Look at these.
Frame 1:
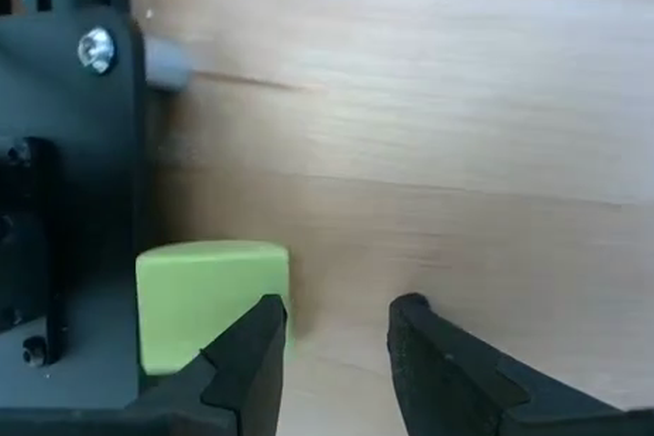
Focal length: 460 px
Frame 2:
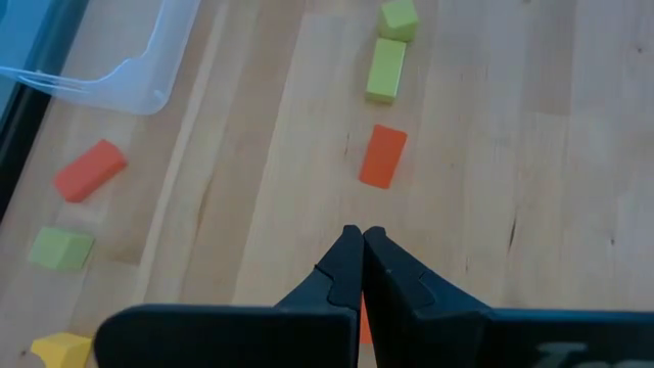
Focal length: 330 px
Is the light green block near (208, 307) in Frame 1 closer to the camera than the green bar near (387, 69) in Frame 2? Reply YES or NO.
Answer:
YES
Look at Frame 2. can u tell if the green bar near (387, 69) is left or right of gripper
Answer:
Right
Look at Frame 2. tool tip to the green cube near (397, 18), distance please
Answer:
~0.294m
